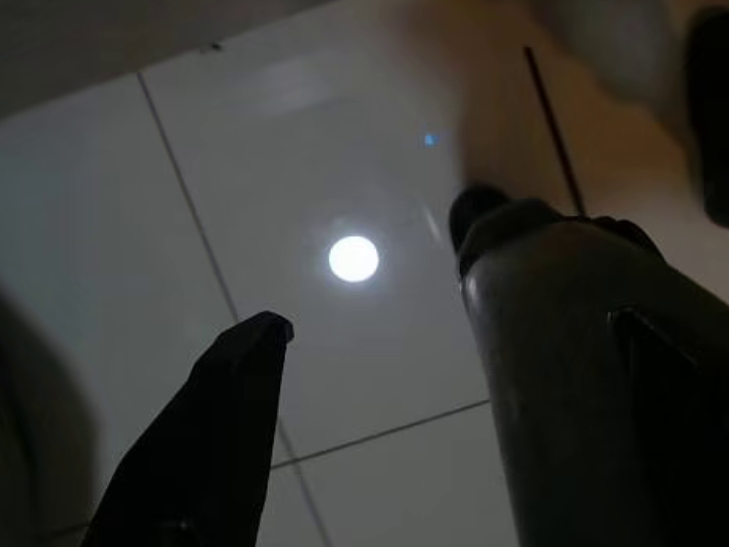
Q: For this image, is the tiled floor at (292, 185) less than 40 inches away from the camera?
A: yep
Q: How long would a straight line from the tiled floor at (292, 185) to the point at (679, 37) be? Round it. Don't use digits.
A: fourteen inches
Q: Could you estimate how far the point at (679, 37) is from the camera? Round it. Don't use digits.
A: twenty-one inches
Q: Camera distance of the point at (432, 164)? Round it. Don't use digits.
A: twenty-two inches
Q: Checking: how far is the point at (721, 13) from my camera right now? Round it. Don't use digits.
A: twenty inches
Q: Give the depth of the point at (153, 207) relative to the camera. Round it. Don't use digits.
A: twenty-three inches
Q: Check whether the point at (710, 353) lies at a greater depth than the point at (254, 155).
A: nope
